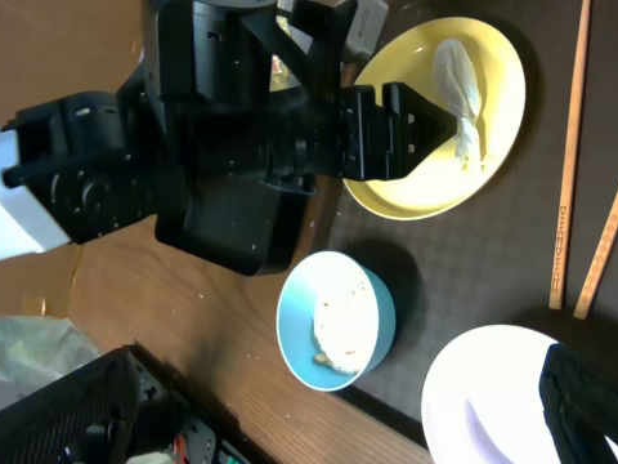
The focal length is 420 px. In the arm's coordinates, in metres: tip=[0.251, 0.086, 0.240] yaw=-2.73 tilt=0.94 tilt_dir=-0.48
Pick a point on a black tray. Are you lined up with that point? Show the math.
Black tray: pixel (461, 263)
Spot straight below the gripper: (575, 352)
Offset right in the image ≈ -0.074 m
Offset up in the image ≈ 0.068 m
Image right, in the arm's axes = (cos(yaw), sin(yaw)) = (cos(-2.73), sin(-2.73)) = (-0.916, -0.400)
Image up, in the arm's axes = (-sin(yaw), cos(yaw)) = (0.400, -0.916)
Move = offset right × image right + offset up × image up = -0.074 × (-0.916, -0.400) + 0.068 × (0.400, -0.916) = (0.095, -0.033) m
Goal = tip + move = (0.251, 0.086) + (0.095, -0.033) = (0.346, 0.053) m
Length of the move = √(0.095² + (-0.033)²) = 0.101 m
Lined up (within 0.02 m)? 0.101 ≥ 0.02, so no
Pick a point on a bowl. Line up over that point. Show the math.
Bowl: pixel (327, 275)
Spot straight below the gripper: (575, 352)
Offset right in the image ≈ -0.199 m
Offset up in the image ≈ 0.068 m
Image right, in the arm's axes = (cos(yaw), sin(yaw)) = (cos(-2.73), sin(-2.73)) = (-0.916, -0.400)
Image up, in the arm's axes = (-sin(yaw), cos(yaw)) = (0.400, -0.916)
Move = offset right × image right + offset up × image up = -0.199 × (-0.916, -0.400) + 0.068 × (0.400, -0.916) = (0.209, 0.017) m
Goal = tip + move = (0.251, 0.086) + (0.209, 0.017) = (0.460, 0.103) m
Length of the move = √(0.209² + 0.017²) = 0.210 m
Already lined up (within 0.02 m)? 0.210 ≥ 0.02, so no
